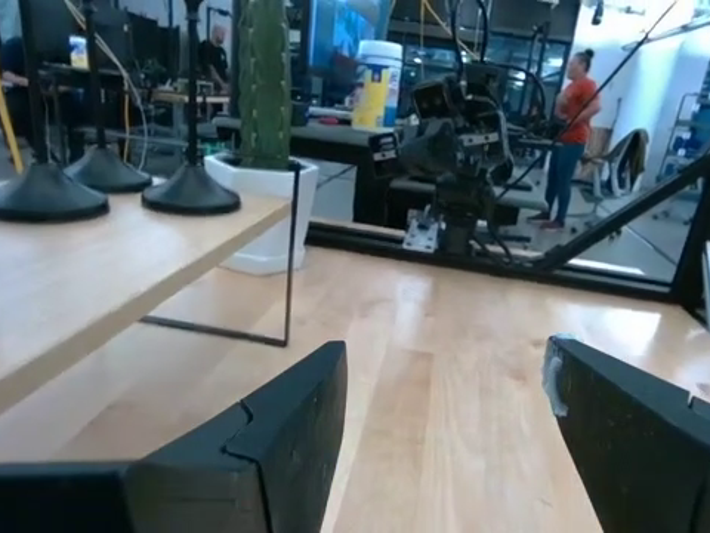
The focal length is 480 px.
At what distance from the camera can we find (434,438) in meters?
0.362

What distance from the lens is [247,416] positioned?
7.1cm

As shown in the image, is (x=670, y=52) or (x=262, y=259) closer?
(x=262, y=259)

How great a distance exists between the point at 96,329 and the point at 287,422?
15.1 centimetres

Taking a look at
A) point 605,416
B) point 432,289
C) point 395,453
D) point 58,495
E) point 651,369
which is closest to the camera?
point 58,495

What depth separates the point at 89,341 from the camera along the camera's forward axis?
18.9 centimetres

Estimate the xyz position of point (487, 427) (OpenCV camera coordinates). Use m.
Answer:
(0.109, 0.132, 0.382)

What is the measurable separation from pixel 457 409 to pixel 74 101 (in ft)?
15.887

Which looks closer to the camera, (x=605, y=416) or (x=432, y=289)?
(x=605, y=416)

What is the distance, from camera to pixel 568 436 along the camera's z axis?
91 millimetres

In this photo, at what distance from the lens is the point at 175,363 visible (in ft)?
1.414

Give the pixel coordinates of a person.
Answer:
(574,126)

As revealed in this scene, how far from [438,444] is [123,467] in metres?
0.351

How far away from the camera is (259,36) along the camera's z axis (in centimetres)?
57.9

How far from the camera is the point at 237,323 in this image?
1.670 feet

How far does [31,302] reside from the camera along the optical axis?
19.8cm

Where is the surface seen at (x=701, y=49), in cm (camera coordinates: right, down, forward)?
(309.7, -194.1, 399.2)

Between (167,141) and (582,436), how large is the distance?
16.066ft
